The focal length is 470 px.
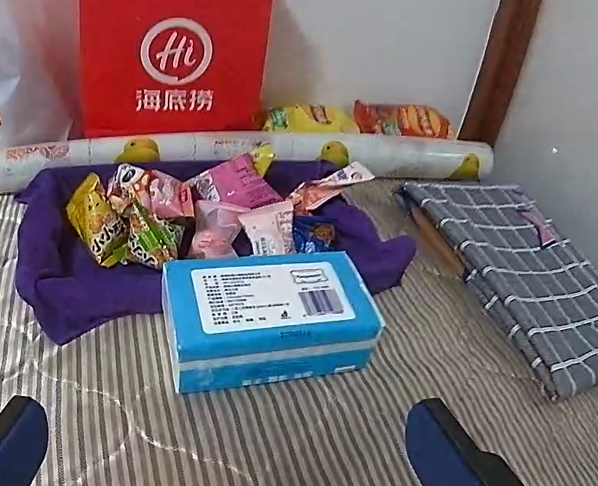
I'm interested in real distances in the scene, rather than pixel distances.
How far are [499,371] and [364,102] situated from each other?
1.707 feet

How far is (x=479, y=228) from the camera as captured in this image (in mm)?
556

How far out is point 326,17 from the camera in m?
0.663

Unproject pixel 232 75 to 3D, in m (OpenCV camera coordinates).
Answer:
(-0.078, -0.208, 0.558)

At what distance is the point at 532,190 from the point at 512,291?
1.353ft

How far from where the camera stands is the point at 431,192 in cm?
59.0

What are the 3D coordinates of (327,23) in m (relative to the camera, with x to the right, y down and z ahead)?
(0.052, -0.335, 0.670)

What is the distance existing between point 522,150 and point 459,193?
0.284 metres

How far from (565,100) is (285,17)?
18.76 inches

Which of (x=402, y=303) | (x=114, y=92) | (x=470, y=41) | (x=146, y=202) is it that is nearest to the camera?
(x=146, y=202)

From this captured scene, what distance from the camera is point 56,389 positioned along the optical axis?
303 mm

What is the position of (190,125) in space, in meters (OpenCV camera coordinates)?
(-0.135, -0.151, 0.580)

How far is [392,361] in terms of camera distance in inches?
15.74

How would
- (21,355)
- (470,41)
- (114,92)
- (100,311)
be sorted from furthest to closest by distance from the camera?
(470,41) → (114,92) → (100,311) → (21,355)

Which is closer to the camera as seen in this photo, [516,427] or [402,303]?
[516,427]

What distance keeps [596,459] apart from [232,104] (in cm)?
57.2

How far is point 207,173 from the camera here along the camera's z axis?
0.488 meters

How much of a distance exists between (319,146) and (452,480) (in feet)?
1.778

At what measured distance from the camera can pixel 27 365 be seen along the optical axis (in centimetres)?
31.2

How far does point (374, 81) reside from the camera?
2.503ft

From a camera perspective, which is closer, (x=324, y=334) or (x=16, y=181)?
(x=324, y=334)

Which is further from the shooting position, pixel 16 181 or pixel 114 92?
pixel 114 92

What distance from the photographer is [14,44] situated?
40.9cm
